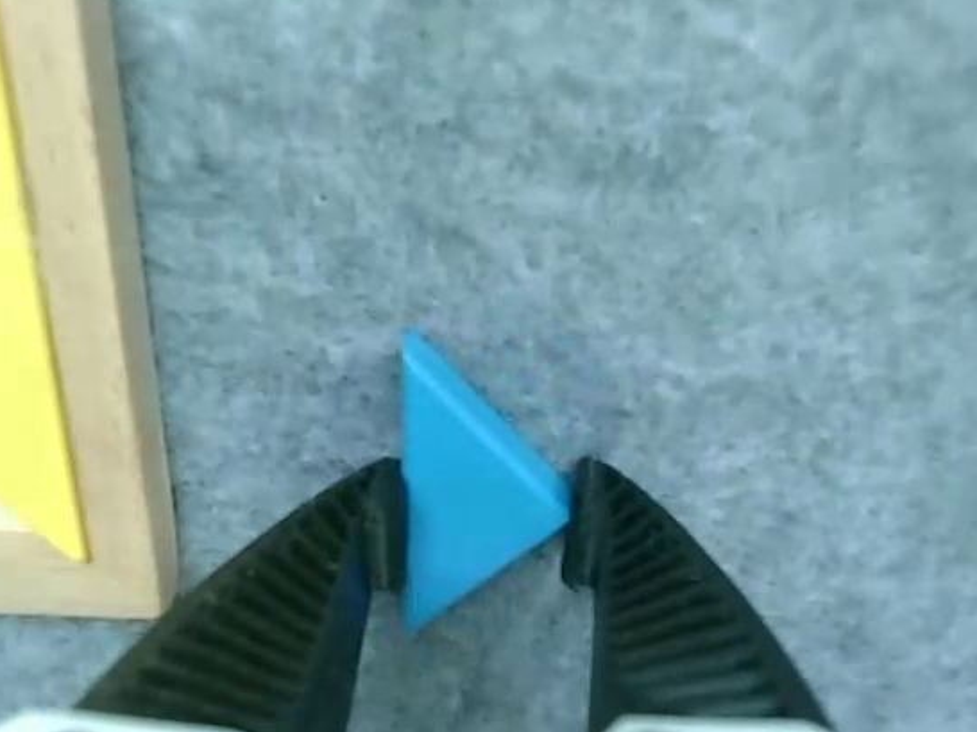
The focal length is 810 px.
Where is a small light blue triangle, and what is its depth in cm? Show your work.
Pixel: (462, 435)
Opposite edges: (405, 480), (562, 478)
Size in the image = sqrt((562 - 405)^2 + (480 - 478)^2) = 157 px
Actual size ≈ 2.2 cm
Distance from the camera = focal length * actual size / size in the image = 810 * 2.2 / 157 = 11.4 cm
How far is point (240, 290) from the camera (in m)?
0.109
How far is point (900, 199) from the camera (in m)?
0.101
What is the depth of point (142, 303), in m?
0.107
